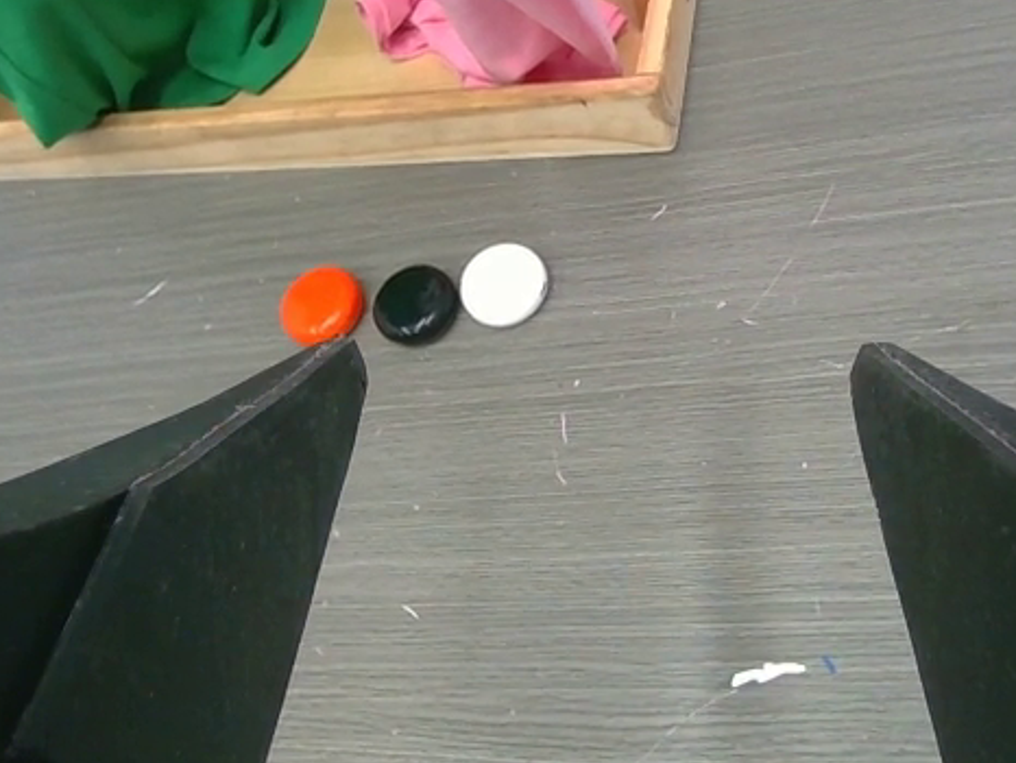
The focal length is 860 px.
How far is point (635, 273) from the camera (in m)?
0.479
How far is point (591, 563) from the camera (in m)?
0.402
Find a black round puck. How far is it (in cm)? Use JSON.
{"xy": [417, 301], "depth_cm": 48.2}
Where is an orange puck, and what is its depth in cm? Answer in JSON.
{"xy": [319, 310], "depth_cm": 49.5}
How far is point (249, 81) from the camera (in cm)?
62.4
